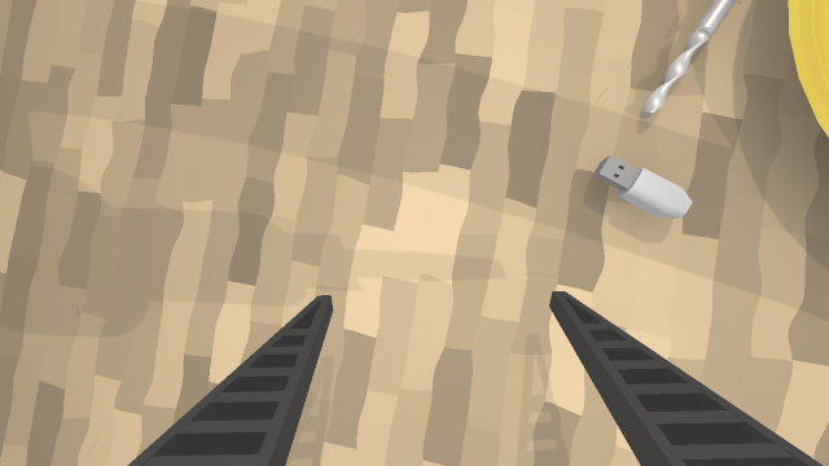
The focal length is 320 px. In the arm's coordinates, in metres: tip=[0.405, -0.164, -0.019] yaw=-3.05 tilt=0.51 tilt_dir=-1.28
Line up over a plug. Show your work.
Plug: at (644, 188)
Where the gripper would land: (442, 292)
Offset right in the picture ≈ 0.073 m
Offset up in the picture ≈ 0.039 m
Picture right, in the arm's axes = (cos(yaw), sin(yaw)) = (cos(-3.05), sin(-3.05)) = (-0.996, -0.091)
Picture up, in the arm's axes = (-sin(yaw), cos(yaw)) = (0.091, -0.996)
Move = offset right × picture right + offset up × picture up = 0.073 × (-0.996, -0.091) + 0.039 × (0.091, -0.996) = (-0.069, -0.045) m
New position = tip + move = (0.405, -0.164) + (-0.069, -0.045) = (0.336, -0.209) m
Length of the move = √((-0.069)² + (-0.045)²) = 0.082 m
Lined up before the move (within 0.02 m)? 0.082 ≥ 0.02, so no
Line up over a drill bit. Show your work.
Drill bit: at (684, 58)
Where the gripper would land: (442, 292)
Offset right in the picture ≈ 0.094 m
Offset up in the picture ≈ 0.090 m
Picture right, in the arm's axes = (cos(yaw), sin(yaw)) = (cos(-3.05), sin(-3.05)) = (-0.996, -0.091)
Picture up, in the arm's axes = (-sin(yaw), cos(yaw)) = (0.091, -0.996)
Move = offset right × picture right + offset up × picture up = 0.094 × (-0.996, -0.091) + 0.090 × (0.091, -0.996) = (-0.085, -0.098) m
New position = tip + move = (0.405, -0.164) + (-0.085, -0.098) = (0.320, -0.262) m
Length of the move = √((-0.085)² + (-0.098)²) = 0.130 m
Lined up before the move (within 0.02 m)? 0.130 ≥ 0.02, so no
